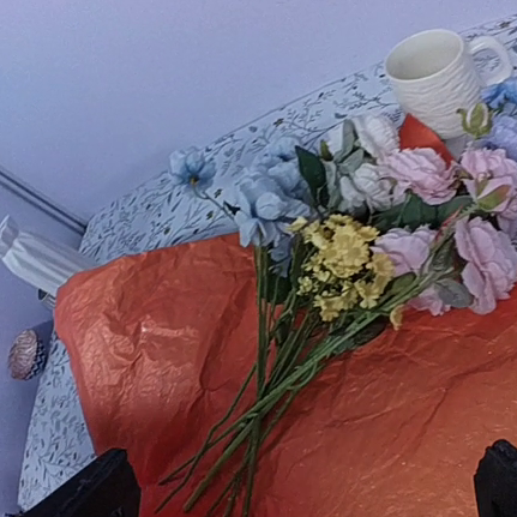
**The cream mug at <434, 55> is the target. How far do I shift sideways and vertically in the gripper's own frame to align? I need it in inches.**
Right: 5.6 inches / up: 5.0 inches.

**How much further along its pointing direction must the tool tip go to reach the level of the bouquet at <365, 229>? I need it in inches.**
9.5 inches.

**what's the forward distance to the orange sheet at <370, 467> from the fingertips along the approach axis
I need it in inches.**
5.2 inches.

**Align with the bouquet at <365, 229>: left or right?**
Right.

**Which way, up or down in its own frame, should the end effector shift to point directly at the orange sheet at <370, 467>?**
Down.

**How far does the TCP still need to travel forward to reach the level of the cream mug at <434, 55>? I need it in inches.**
14.9 inches.

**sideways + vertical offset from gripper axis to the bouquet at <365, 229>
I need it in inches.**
Right: 2.0 inches / down: 1.0 inches.

